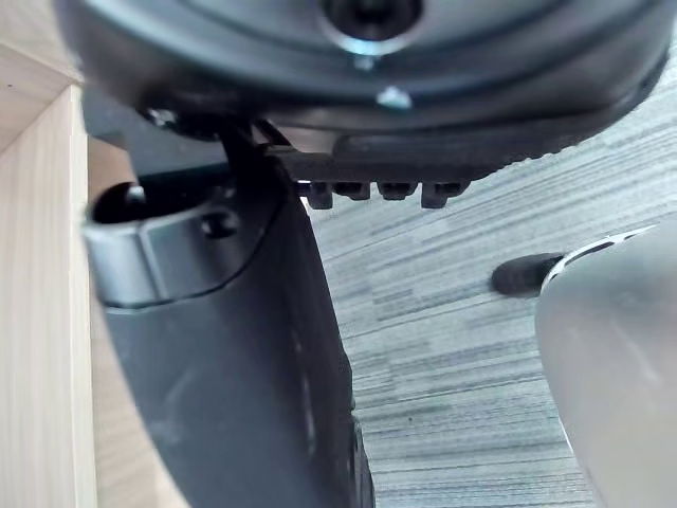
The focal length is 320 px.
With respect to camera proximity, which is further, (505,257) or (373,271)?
(373,271)

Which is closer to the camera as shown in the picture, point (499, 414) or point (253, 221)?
point (253, 221)

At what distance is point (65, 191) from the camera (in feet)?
1.15

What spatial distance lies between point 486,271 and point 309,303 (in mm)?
569

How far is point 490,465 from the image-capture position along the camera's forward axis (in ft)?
1.75

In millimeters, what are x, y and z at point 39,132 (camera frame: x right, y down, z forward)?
(-385, -159, 396)

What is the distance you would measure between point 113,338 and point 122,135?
3.1cm

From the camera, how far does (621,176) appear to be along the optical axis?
487mm

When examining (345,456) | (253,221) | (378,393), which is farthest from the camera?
(378,393)

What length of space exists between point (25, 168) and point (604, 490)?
2.086 ft

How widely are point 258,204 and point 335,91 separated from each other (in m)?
0.02

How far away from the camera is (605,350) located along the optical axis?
0.489ft

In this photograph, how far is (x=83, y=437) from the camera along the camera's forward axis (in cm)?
29.1

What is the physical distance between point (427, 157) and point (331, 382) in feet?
0.17

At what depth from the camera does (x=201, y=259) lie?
44 millimetres

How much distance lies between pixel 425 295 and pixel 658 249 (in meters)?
0.49

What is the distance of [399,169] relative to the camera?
0.241 ft

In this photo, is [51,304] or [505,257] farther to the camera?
[505,257]

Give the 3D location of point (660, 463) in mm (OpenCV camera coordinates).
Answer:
(135, 87, 131)

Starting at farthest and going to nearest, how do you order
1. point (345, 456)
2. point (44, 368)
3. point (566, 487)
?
1. point (566, 487)
2. point (44, 368)
3. point (345, 456)

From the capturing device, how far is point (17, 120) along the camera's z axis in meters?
0.40

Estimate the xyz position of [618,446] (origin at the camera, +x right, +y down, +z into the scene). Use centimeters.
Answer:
(12.8, 8.8, 14.7)

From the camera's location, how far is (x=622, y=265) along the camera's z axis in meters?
0.15
